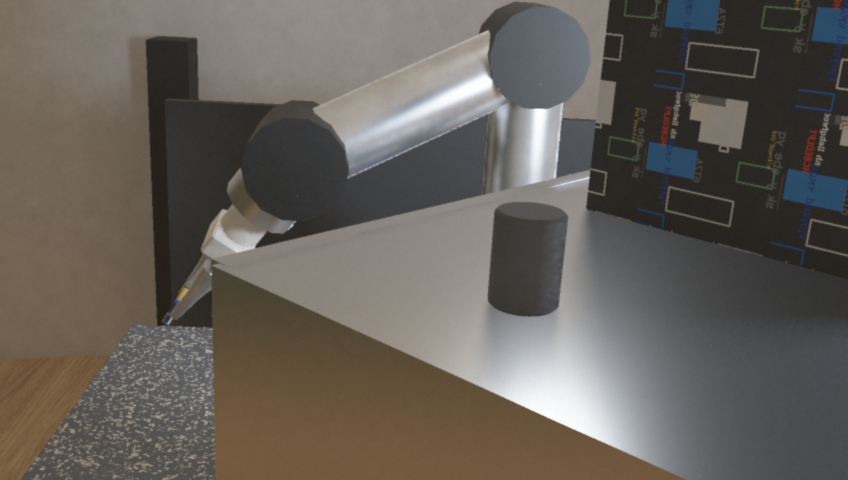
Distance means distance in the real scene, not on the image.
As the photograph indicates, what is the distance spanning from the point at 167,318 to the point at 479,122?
0.633 meters

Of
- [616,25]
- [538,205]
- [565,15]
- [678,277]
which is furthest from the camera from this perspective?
[565,15]

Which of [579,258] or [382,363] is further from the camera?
[579,258]

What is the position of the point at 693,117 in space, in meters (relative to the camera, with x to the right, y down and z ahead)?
(0.122, -0.056, 0.400)

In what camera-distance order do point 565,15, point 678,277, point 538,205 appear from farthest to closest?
point 565,15 → point 678,277 → point 538,205

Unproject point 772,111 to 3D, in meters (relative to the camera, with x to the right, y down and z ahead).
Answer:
(0.148, -0.055, 0.374)

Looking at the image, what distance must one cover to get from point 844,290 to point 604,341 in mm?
126

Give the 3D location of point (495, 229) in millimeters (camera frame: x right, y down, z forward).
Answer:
(25, -4, 306)

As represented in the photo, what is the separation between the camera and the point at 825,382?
26.9 centimetres

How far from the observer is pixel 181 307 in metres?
0.941

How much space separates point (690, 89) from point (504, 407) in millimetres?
213

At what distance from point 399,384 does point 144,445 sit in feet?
2.373

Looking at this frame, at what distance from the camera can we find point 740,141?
15.21 inches

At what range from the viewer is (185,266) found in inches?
57.44

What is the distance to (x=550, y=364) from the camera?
0.889 ft

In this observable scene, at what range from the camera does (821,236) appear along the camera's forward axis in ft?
1.212

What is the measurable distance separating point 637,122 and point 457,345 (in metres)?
0.189

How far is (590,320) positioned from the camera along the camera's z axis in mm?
307

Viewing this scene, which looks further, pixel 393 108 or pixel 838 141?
pixel 393 108

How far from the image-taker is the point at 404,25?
3.101 m

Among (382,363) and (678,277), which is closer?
(382,363)

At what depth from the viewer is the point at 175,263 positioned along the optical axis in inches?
57.36

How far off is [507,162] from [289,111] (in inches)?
9.13
